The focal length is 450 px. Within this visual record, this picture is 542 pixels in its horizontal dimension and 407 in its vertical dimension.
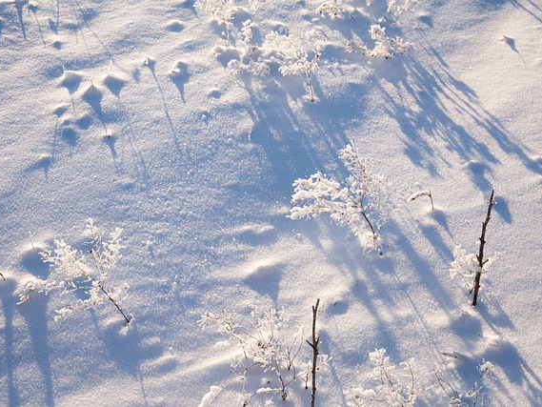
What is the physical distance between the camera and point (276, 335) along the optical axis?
3.15m

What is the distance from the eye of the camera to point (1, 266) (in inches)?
144

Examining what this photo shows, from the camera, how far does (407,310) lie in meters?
3.28

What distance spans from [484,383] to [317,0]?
5.33m

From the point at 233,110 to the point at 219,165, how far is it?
0.79 m

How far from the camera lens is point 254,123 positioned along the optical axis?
4.73 meters

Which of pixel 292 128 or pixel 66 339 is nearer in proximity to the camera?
pixel 66 339

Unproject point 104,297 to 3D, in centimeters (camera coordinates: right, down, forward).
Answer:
(-126, 71, 339)

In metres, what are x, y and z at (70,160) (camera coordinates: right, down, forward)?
(-1.97, -0.42, 4.40)

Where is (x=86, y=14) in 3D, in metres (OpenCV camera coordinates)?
(-2.54, -2.59, 6.18)

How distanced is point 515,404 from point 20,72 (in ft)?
19.1

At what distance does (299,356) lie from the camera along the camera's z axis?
10.2 feet

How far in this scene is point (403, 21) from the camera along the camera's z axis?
5876 millimetres

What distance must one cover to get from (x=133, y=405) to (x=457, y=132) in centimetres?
374

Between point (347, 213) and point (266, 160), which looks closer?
point (347, 213)

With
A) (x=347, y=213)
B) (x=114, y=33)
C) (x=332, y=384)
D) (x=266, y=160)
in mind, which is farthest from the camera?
(x=114, y=33)

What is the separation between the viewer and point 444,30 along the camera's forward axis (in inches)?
223

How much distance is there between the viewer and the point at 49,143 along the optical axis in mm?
4541

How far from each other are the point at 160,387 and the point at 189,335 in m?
0.40

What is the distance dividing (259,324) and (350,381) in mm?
698

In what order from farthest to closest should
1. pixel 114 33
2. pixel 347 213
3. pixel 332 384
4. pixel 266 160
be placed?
pixel 114 33
pixel 266 160
pixel 347 213
pixel 332 384

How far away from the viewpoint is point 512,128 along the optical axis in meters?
4.45

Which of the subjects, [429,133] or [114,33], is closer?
[429,133]
